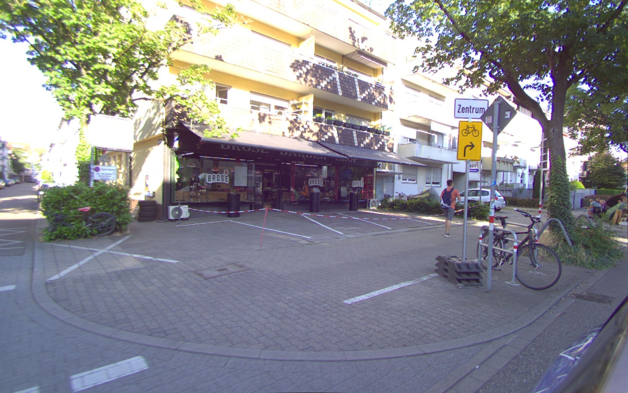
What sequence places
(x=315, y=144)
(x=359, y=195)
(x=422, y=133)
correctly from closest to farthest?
(x=315, y=144) → (x=359, y=195) → (x=422, y=133)

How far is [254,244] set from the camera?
7.79 meters

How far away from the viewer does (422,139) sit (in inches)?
974

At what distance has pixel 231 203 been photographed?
44.6 feet

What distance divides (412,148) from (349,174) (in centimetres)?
456

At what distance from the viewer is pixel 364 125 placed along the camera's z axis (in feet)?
59.4

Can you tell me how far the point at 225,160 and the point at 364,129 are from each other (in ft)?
29.5

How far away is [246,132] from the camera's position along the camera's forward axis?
12764mm

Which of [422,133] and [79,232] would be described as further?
[422,133]

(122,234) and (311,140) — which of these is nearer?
(122,234)

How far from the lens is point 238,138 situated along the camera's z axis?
1127cm

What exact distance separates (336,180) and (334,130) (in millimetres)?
3457

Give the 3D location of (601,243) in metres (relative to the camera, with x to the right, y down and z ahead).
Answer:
(6.98, 1.17, 7.79)

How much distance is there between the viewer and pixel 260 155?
15.0 meters

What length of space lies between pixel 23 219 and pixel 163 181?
20.5ft

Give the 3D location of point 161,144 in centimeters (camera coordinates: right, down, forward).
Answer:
(-589, -185, 1285)

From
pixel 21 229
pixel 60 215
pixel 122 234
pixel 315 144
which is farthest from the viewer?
pixel 315 144

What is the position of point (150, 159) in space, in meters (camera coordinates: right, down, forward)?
(-6.85, -1.40, 13.98)

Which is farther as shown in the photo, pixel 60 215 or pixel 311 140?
pixel 311 140

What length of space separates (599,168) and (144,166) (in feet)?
247

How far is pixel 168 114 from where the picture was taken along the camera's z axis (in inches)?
467

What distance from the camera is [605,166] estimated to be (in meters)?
58.6

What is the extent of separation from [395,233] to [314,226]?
2756 millimetres
